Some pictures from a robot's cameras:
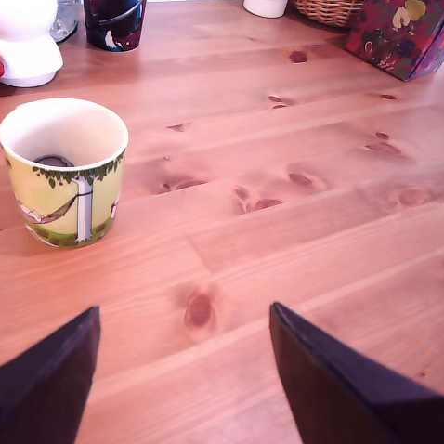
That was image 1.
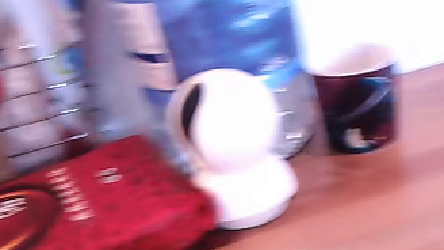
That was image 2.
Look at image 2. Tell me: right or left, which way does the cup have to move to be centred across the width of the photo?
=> left
